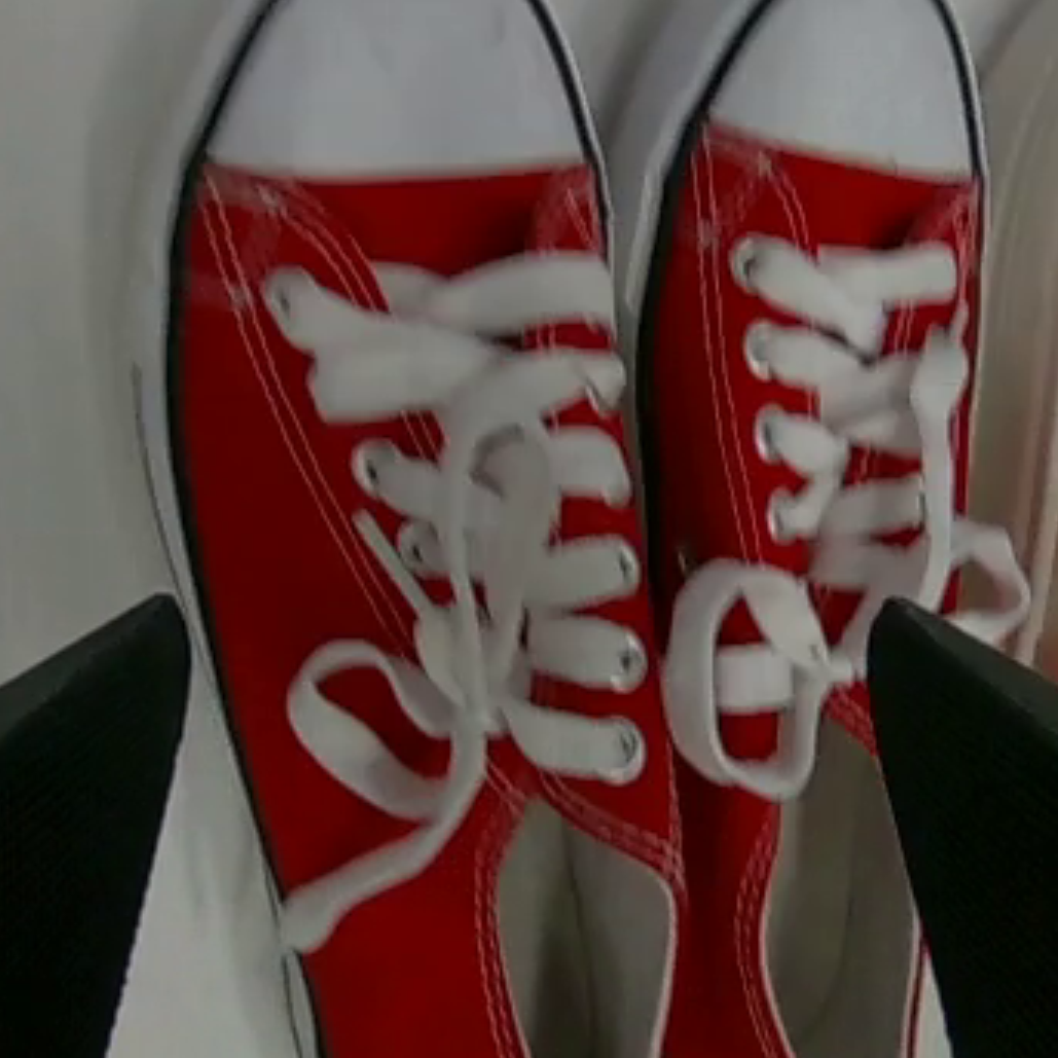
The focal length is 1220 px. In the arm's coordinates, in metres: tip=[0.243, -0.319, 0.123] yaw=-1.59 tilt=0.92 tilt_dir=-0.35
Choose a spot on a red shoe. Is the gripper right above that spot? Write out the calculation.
Red shoe: pixel (387, 377)
Going straight down, the gripper lands at: (395, 594)
Error right in the picture ≈ -0.001 m
Error up in the picture ≈ 0.036 m
Picture right, in the arm's axes = (cos(yaw), sin(yaw)) = (cos(-1.59), sin(-1.59)) = (-0.019, -1.000)
Picture up, in the arm's axes = (-sin(yaw), cos(yaw)) = (1.000, -0.019)
Move = error right × picture right + error up × picture up = -0.001 × (-0.019, -1.000) + 0.036 × (1.000, -0.019) = (0.036, 0.000) m
New position = tip + move = (0.243, -0.319) + (0.036, 0.000) = (0.279, -0.319) m
Distance to move = √(0.036² + 0.000²) = 0.036 m
Lined up (within 0.02 m)? 0.036 ≥ 0.02, so no
